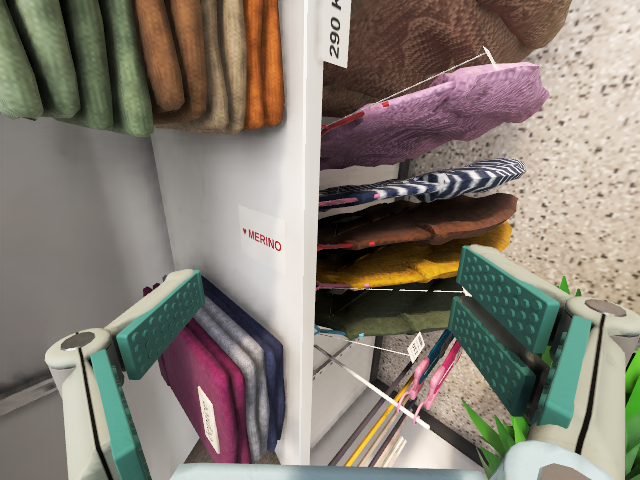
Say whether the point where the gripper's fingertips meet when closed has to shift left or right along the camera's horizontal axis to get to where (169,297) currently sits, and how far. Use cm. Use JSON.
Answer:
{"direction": "left", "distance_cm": 6.2}

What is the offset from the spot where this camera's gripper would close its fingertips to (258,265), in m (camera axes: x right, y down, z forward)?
(-0.064, 0.002, 0.132)

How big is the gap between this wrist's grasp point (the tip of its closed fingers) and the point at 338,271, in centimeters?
27.8

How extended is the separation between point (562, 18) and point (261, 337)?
2.246 ft

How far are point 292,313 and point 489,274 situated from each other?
0.174 metres

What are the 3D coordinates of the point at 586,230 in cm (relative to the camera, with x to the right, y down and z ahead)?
(72.0, -2.6, 71.9)

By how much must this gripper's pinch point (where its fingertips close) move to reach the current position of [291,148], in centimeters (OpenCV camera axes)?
(-2.4, -8.8, 6.1)

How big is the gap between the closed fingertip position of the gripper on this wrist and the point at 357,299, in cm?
36.7

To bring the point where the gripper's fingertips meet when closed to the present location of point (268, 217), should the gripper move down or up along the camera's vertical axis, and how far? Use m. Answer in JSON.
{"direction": "up", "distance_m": 0.042}

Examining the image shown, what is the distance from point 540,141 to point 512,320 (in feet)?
2.958

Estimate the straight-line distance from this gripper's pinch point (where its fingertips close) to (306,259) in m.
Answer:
0.089

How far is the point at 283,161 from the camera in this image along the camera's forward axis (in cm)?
19.9

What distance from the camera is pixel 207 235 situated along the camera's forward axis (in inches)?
12.86

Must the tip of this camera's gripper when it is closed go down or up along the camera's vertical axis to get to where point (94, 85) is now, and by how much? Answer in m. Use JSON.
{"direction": "up", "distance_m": 0.090}

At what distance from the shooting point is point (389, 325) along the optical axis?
387mm

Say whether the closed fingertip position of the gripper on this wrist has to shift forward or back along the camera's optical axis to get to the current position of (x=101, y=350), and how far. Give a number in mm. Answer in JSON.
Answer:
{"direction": "back", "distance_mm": 52}

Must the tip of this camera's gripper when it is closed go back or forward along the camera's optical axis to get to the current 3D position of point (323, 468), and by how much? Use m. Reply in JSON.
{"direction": "back", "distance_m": 0.091}

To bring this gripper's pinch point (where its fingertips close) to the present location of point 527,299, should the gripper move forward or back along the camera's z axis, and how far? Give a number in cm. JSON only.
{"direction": "back", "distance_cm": 4.7}

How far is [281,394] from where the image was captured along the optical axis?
0.911ft

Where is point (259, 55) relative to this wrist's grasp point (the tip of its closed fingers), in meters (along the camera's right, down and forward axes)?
(-0.041, -0.136, 0.035)
